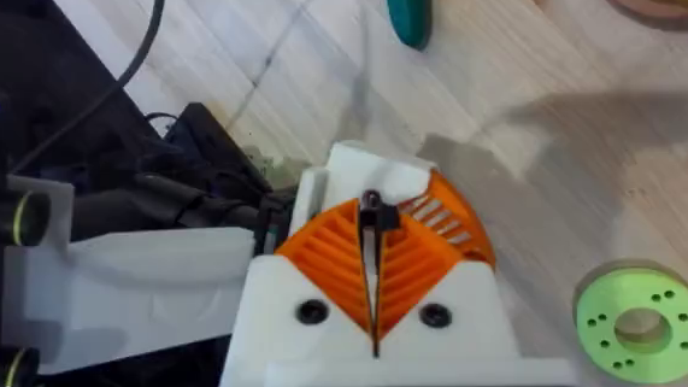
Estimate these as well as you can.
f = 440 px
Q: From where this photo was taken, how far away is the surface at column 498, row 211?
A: 36.7 cm.
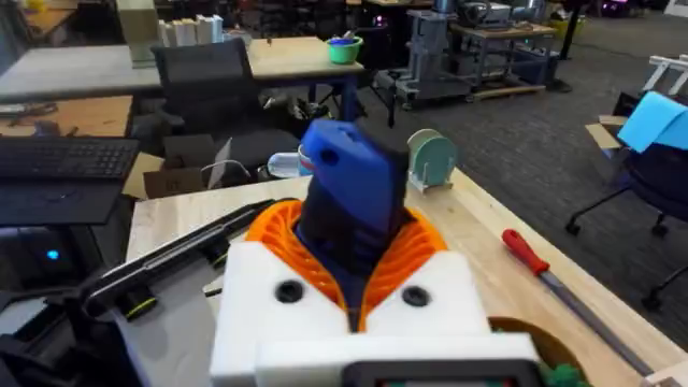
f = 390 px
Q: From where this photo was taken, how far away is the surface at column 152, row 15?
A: 215.9 cm.
